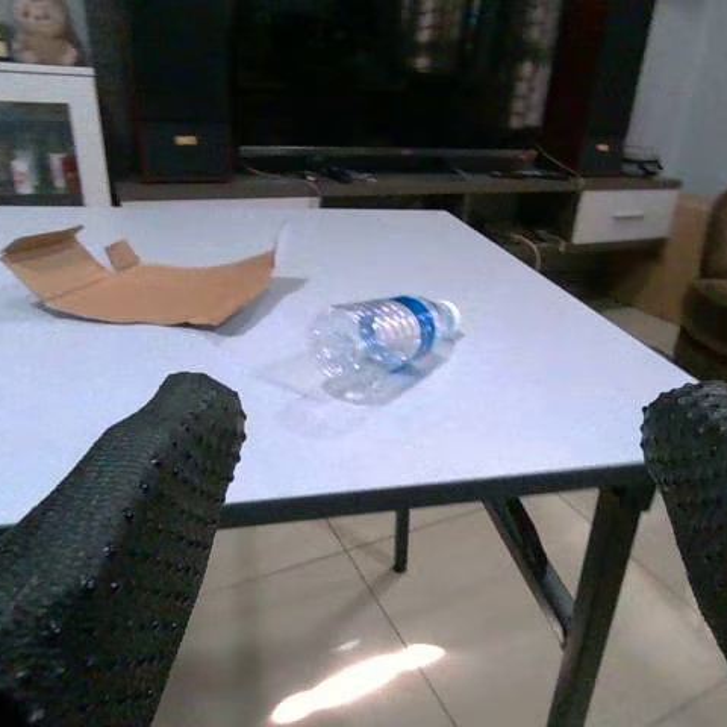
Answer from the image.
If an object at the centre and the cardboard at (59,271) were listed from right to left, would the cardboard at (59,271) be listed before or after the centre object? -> after
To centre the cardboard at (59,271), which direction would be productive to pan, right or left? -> left
